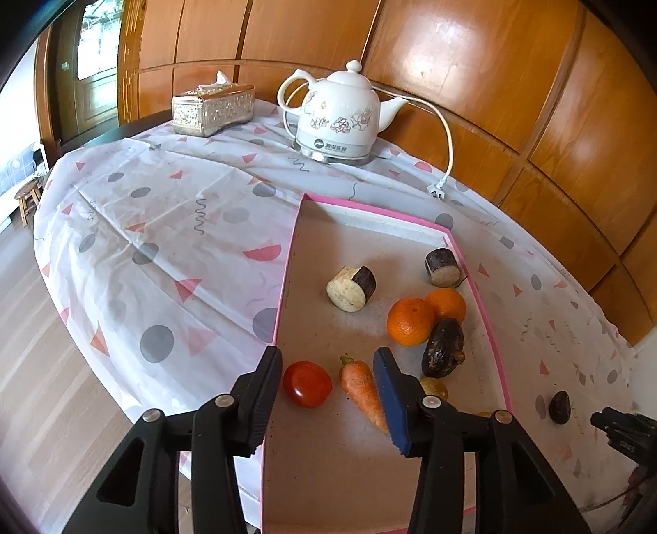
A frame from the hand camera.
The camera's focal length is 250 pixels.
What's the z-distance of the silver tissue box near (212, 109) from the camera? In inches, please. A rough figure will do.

~15 inches.

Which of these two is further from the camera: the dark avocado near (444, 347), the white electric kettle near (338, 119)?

The white electric kettle.

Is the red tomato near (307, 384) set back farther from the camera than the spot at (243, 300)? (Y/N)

N.

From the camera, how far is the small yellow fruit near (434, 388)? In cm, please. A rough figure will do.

~15 centimetres.

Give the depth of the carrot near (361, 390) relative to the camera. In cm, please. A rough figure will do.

~15 centimetres.

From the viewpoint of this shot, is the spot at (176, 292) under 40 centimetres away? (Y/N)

Y.

